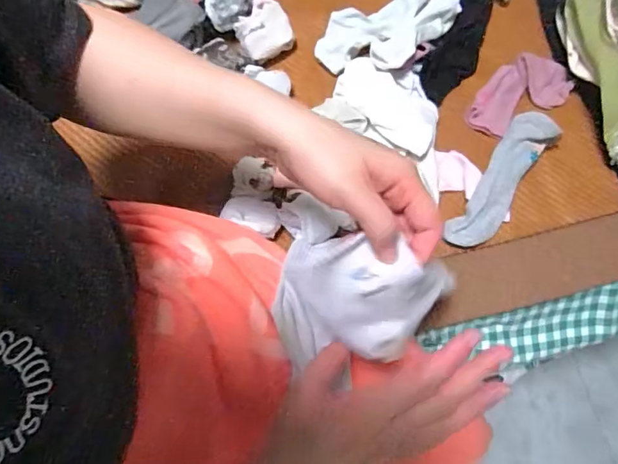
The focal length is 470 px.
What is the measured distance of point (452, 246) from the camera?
534 millimetres

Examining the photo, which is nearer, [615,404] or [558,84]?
[558,84]

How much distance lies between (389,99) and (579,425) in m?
0.83

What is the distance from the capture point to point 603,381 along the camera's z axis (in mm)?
962

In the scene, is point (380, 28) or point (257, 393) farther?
point (380, 28)

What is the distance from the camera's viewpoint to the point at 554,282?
0.52 m

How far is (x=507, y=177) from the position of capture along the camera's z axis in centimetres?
53.6

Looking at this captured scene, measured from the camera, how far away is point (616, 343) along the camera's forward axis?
38.34 inches

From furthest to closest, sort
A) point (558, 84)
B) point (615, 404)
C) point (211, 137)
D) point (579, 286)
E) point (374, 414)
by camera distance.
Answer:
point (615, 404) > point (558, 84) > point (579, 286) > point (211, 137) > point (374, 414)

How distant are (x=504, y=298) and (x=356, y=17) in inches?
15.82

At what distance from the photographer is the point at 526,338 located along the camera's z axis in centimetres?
55.2

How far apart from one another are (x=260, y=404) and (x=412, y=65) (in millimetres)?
444

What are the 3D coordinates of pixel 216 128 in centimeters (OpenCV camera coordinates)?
(-6.5, -7.4, 33.9)

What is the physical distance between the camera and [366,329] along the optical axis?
333 mm

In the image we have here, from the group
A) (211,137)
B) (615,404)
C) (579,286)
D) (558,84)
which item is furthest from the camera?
(615,404)

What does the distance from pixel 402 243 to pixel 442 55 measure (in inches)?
15.80

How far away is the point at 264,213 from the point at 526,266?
1.022 ft

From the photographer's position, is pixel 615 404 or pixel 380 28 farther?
pixel 615 404

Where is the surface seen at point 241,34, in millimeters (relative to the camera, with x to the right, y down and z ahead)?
(-86, -254, 609)

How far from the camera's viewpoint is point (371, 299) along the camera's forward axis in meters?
0.32

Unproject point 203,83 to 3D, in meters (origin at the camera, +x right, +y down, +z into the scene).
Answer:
(-0.071, -0.102, 0.328)

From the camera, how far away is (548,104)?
0.60m

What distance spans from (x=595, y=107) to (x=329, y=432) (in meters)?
0.54
